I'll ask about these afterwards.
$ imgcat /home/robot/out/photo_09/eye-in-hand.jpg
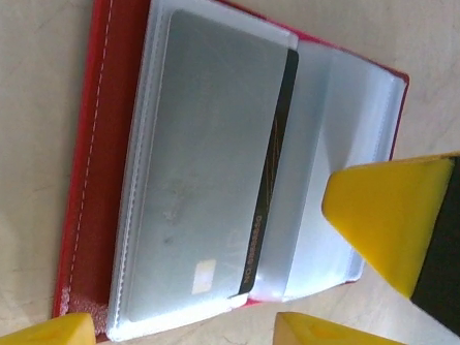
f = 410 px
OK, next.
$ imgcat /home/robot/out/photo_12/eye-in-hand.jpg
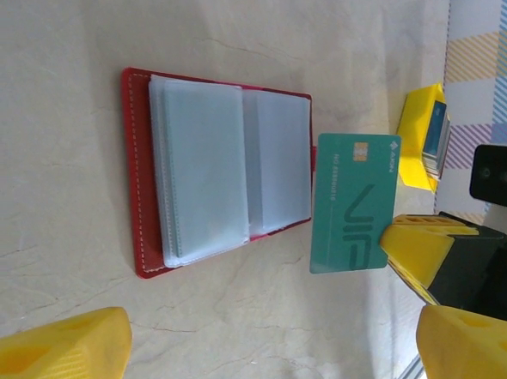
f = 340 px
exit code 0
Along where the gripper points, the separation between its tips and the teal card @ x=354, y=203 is 4.5 inches.
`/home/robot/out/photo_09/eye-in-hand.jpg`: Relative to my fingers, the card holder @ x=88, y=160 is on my left.
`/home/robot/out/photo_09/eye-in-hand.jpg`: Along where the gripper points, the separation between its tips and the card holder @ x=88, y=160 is 1.0 inches.
